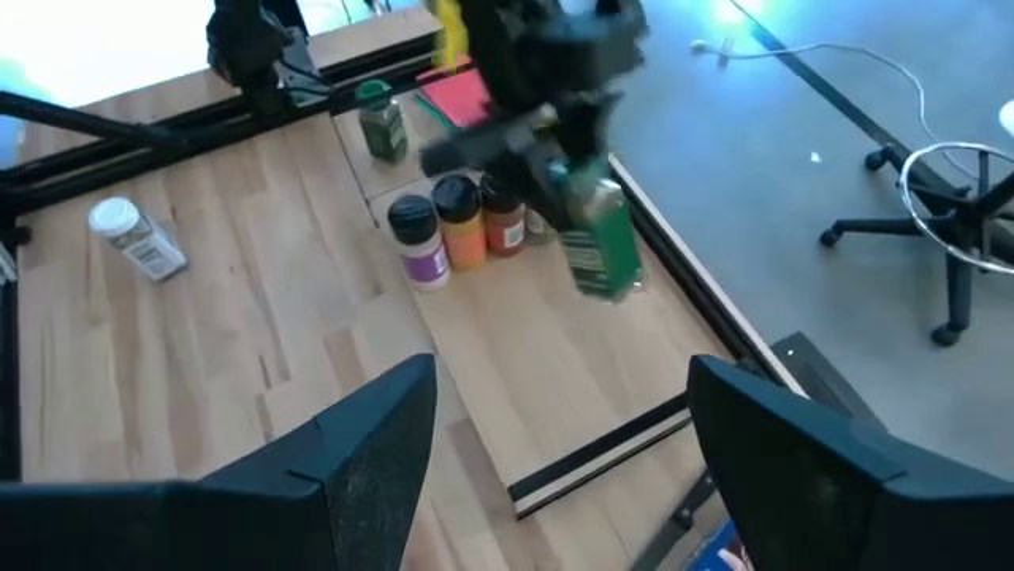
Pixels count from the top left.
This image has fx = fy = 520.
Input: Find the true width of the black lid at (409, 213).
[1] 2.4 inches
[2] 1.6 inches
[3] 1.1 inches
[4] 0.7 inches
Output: 2
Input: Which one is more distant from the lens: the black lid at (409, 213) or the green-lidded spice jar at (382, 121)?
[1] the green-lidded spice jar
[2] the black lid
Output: 1
